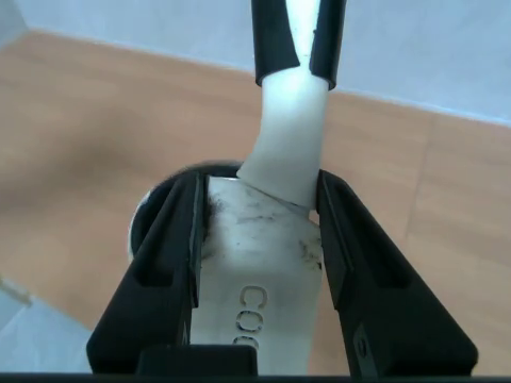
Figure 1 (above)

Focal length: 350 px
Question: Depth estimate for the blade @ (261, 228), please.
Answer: 13.0 centimetres

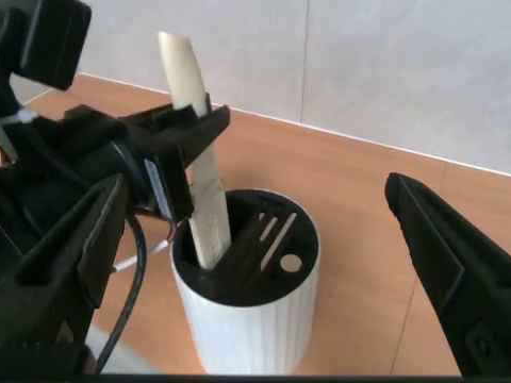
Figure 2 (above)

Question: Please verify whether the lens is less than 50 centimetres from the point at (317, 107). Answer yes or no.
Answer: No

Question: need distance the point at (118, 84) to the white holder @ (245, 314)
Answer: 96.8 centimetres

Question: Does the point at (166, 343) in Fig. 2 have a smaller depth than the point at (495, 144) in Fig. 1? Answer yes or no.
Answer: Yes

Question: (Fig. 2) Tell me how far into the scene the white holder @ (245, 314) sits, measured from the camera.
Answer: 30.7 centimetres

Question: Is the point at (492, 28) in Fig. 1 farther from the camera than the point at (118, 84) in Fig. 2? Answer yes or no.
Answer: No

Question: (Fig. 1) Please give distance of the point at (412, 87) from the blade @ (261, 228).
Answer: 62.0 centimetres

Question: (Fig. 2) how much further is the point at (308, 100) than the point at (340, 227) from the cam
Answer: 14.3 centimetres

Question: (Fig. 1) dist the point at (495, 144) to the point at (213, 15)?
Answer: 57.8 centimetres

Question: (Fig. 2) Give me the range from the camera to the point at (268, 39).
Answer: 72.8 centimetres

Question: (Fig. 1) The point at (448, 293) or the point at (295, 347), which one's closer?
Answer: The point at (295, 347)

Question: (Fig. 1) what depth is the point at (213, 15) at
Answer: 70.5 centimetres

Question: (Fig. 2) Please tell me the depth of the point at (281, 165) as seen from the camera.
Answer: 76.8 centimetres

